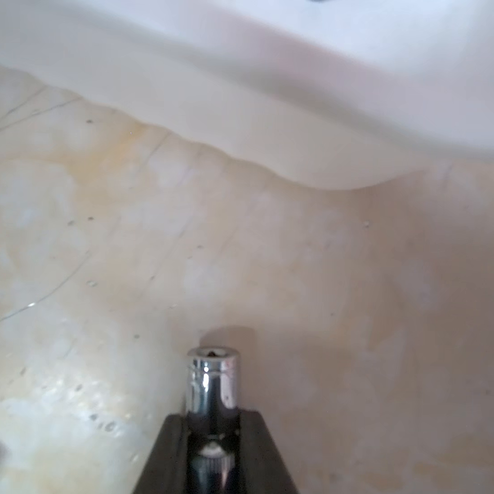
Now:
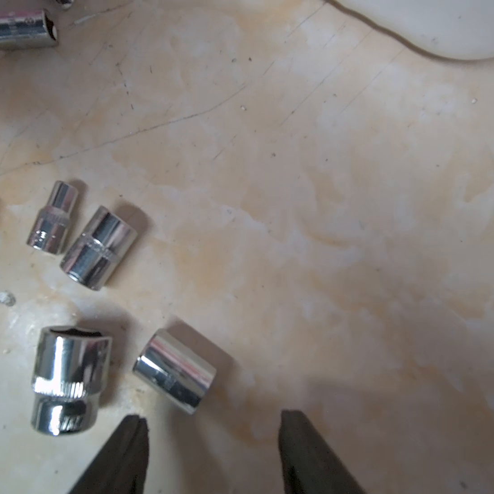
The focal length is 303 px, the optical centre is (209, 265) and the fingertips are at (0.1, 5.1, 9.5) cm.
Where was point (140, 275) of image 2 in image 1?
out of view
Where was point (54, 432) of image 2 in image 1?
out of view
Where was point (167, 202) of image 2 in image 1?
[18, 420]
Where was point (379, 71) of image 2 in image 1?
[250, 206]
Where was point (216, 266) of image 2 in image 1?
[88, 487]
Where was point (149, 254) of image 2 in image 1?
[6, 488]
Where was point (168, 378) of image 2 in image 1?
out of view
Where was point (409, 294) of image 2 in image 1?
[316, 477]
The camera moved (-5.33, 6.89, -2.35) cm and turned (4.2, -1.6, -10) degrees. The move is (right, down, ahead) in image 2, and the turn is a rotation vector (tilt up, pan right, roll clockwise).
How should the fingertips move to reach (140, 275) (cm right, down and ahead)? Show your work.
Same point in image 1: out of view, so can't triangulate
Depth by eye ≈ 12.2 cm
Right of the camera = (x − centre x) × depth ÷ focal length = (140 − 209) × 12.2 ÷ 303 = -2.8 cm
Down from the camera = (y − centre y) × depth ÷ focal length = (275 − 265) × 12.2 ÷ 303 = 0.4 cm
Offset = (right, down, depth) − fingertips = (-2.8, 0.4, 12.2) − (0.1, 5.1, 9.5) = (-2.9, -4.7, 2.7) cm
Would closing now pinch that exact spot? no
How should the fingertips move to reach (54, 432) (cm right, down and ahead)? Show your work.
Same point in image 1: out of view, so can't triangulate
Depth by eye ≈ 9.9 cm
Right of the camera ≈ -5.1 cm
Down from the camera ≈ 5.1 cm
Offset = (right, down, depth) − fingertips = (-5.1, 5.1, 9.9) − (0.1, 5.1, 9.5) = (-5.2, 0.0, 0.4) cm
Would closing now pinch that exact spot? no
